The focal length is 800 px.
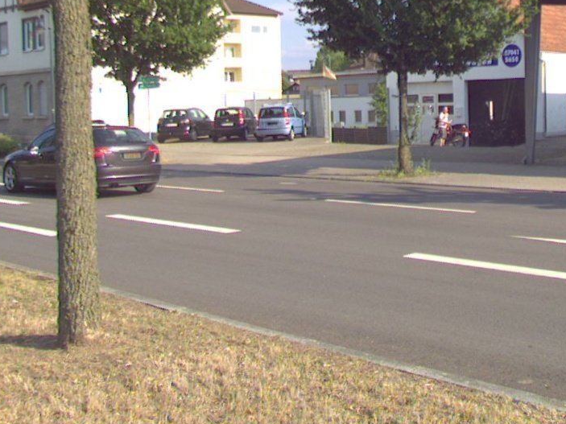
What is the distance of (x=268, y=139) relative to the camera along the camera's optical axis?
34854 mm

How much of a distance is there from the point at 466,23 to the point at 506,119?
18.3 m

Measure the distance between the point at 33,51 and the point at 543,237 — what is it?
33497mm

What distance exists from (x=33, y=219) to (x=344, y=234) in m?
5.39

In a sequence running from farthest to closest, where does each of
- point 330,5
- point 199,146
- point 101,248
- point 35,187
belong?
point 199,146 > point 330,5 > point 35,187 > point 101,248

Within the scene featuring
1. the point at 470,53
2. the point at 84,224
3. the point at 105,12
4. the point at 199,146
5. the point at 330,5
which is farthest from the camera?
the point at 199,146

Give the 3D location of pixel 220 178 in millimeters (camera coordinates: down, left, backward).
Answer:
(-889, 1620, -21644)

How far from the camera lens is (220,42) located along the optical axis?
27.4 m

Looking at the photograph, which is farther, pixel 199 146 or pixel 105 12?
pixel 199 146

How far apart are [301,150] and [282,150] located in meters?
0.76

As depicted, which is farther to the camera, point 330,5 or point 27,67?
point 27,67

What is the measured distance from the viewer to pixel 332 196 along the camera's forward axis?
50.5ft

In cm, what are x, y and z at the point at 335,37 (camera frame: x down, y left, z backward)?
(-412, -127, -1921)

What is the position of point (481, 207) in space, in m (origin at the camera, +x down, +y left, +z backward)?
(-0.06, -3.20, -12.74)

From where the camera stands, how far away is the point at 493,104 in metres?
42.3

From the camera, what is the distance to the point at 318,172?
2169cm

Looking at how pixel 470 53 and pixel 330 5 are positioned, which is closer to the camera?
pixel 470 53

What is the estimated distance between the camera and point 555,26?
1332 inches

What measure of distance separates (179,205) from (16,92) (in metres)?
28.1

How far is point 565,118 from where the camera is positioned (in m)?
31.9

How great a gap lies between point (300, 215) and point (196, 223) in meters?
1.62

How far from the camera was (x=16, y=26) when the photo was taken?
39556mm

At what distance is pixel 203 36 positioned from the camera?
84.5 feet
